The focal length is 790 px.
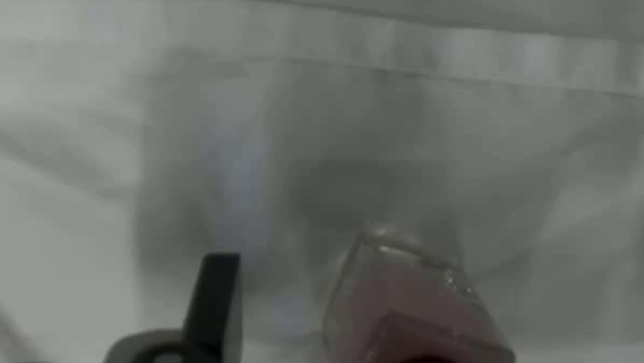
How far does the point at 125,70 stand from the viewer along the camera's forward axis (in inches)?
6.61

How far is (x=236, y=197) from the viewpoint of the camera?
17.6cm

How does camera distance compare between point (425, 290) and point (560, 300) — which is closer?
point (425, 290)

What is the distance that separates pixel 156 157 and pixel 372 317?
0.061 meters

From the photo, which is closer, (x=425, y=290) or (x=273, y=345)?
(x=425, y=290)

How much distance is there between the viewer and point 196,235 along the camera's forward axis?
0.178 m

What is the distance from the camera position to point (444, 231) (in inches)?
7.11

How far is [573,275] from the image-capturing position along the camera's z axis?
184 millimetres

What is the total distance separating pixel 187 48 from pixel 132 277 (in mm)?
54

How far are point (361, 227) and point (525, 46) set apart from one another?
0.053 metres

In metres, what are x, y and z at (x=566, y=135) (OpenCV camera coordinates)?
(0.054, -0.010, 0.176)

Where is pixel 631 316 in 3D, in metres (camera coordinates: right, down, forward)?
(0.073, 0.032, 0.188)

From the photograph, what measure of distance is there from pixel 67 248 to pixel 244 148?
0.153 ft

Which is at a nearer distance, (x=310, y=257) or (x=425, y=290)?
(x=425, y=290)

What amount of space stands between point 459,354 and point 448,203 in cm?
4.6

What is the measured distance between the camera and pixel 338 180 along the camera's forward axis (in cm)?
17.6

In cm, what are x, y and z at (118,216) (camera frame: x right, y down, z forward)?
(-4.6, 0.8, 17.6)

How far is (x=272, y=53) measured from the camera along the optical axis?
0.168 m

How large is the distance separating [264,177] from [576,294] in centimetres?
7.8

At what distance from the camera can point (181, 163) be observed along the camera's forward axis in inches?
6.84

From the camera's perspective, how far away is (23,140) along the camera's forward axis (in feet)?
0.560
